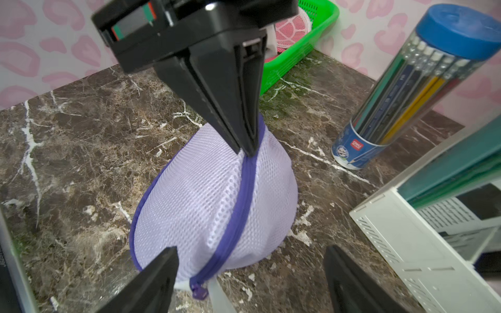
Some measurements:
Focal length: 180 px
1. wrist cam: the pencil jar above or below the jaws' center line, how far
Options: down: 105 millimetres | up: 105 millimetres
up: 105 millimetres
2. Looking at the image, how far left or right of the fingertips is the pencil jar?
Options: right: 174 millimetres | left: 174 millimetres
right: 174 millimetres
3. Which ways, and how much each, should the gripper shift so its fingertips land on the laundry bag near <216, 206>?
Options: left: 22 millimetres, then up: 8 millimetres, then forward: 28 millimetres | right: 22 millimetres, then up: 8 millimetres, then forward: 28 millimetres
left: 22 millimetres, then up: 8 millimetres, then forward: 28 millimetres
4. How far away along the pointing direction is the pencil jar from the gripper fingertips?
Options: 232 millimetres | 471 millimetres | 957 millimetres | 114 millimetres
114 millimetres
